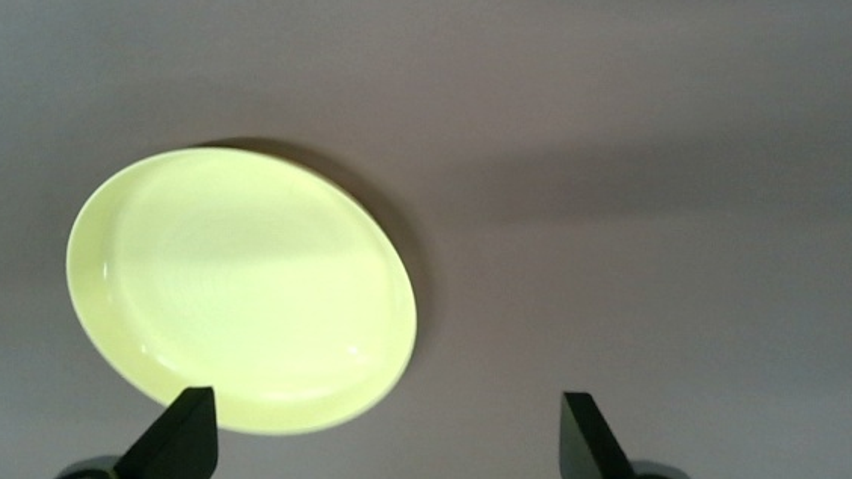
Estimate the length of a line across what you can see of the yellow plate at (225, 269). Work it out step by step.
Real size ≈ 18.5 cm
Opposite edges: (74, 224), (410, 352)
Apparent size = √((410 − 74)² + (352 − 224)²) = 360 px
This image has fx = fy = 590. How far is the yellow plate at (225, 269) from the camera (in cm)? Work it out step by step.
Depth = focal length × real size ÷ apparent size = 590 × 18.5 ÷ 360 = 30.3 cm
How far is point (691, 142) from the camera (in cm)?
26.7
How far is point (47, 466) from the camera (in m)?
0.404
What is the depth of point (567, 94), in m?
0.260
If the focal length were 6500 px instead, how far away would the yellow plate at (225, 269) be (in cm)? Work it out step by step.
Depth = focal length × real size ÷ apparent size = 6500 × 18.5 ÷ 360 = 334.0 cm
